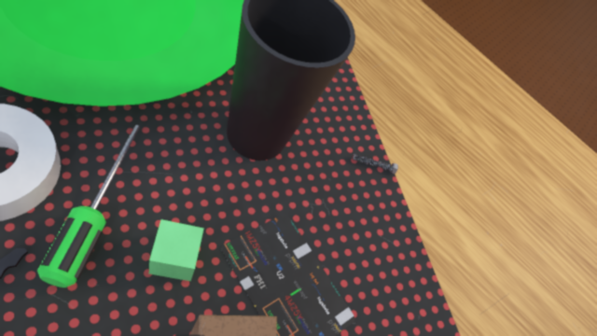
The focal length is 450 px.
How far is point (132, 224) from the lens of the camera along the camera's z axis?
281 mm

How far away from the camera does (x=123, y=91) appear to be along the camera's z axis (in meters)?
0.306

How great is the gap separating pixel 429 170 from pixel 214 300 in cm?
20.8

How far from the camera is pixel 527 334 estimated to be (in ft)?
1.075

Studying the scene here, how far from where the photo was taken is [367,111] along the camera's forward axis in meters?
0.390

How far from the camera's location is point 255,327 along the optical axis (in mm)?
207

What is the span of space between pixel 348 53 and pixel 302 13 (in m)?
0.052

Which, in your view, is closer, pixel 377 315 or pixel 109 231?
pixel 109 231

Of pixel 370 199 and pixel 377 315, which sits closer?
pixel 377 315

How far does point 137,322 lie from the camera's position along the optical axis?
255 mm

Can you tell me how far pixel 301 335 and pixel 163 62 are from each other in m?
0.220

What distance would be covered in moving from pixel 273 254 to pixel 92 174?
12.8 centimetres

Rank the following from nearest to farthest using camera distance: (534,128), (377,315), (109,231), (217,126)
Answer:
(109,231) → (377,315) → (217,126) → (534,128)

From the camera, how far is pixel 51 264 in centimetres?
23.8

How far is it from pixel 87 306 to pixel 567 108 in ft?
5.807

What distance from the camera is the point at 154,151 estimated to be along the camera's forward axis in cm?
31.1

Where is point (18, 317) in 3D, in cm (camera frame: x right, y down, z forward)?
(-14.9, 8.0, 23.9)

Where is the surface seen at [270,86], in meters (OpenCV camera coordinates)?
(-0.015, -0.046, 0.252)

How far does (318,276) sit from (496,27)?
1743mm

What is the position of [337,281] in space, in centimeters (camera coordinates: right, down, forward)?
(2.6, 7.7, 30.3)

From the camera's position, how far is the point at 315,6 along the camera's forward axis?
272 millimetres

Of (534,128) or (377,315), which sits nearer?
(377,315)

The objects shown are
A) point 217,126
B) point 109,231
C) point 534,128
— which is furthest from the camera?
point 534,128
